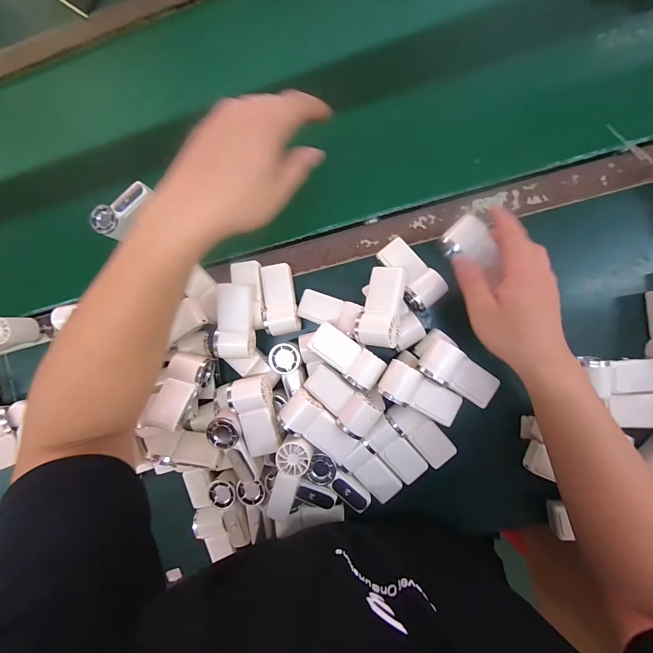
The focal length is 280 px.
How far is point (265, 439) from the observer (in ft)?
1.113

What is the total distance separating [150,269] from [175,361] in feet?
0.587

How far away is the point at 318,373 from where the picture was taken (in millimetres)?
345

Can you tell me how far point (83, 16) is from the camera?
438mm

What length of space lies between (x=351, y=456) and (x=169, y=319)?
0.265 m

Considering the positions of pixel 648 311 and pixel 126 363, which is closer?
pixel 126 363

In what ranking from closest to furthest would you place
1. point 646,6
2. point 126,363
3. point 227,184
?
point 227,184
point 126,363
point 646,6

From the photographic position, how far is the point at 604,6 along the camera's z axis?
14.51 inches

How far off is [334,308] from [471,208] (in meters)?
0.222

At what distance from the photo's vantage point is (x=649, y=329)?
1.104 feet

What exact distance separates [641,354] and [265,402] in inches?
17.77

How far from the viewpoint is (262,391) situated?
334 millimetres

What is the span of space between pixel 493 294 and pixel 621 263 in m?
0.224

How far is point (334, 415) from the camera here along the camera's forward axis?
1.094 ft

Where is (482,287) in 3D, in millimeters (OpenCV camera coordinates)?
(159, -39, 289)

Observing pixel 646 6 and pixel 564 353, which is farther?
pixel 646 6

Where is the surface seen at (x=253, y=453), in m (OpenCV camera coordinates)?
(-0.088, 0.154, 0.344)

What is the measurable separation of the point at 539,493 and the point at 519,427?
8.7 centimetres

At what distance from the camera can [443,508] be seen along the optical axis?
13.77 inches

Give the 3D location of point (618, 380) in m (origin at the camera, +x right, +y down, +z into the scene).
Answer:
(0.330, 0.061, 0.320)

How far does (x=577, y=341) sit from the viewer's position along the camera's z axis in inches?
14.83

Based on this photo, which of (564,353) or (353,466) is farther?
(353,466)

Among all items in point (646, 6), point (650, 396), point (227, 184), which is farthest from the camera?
point (646, 6)
